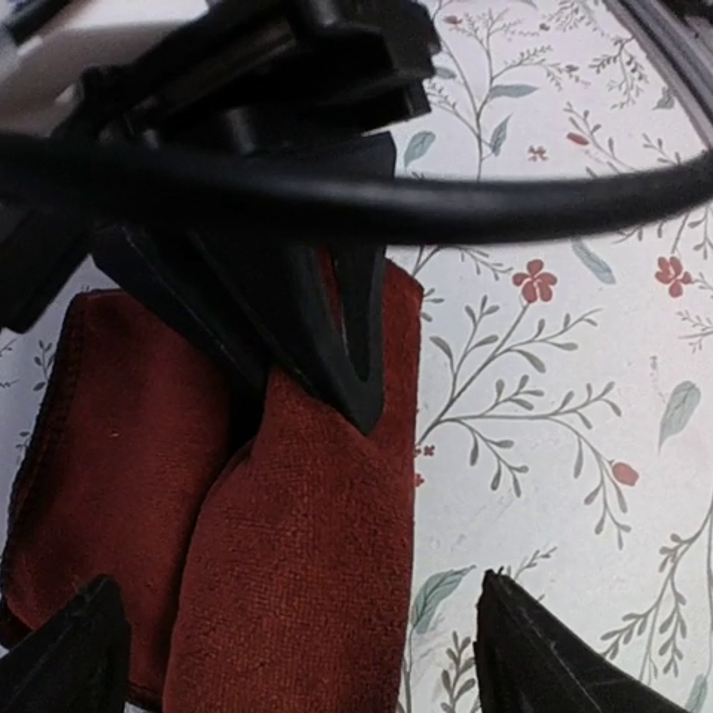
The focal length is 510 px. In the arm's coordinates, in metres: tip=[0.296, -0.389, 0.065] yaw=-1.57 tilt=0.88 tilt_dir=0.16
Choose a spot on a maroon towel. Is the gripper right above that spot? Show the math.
Maroon towel: at (296, 594)
Spot straight below the gripper: (306, 603)
Offset right in the picture: about -0.002 m
Offset up in the picture: about 0.002 m
Picture right, in the arm's axes = (cos(yaw), sin(yaw)) = (cos(-1.57), sin(-1.57)) = (0.001, -1.000)
Picture up, in the arm's axes = (-sin(yaw), cos(yaw)) = (1.000, 0.001)
Move = offset right * picture right + offset up * picture up = -0.002 * (0.001, -1.000) + 0.002 * (1.000, 0.001) = (0.002, 0.002) m
New position = tip + move = (0.296, -0.389) + (0.002, 0.002) = (0.298, -0.387) m
Distance to move = sqrt(0.002^2 + 0.002^2) = 0.003 m
Lined up (within 0.02 m)? 0.003 < 0.02, so yes
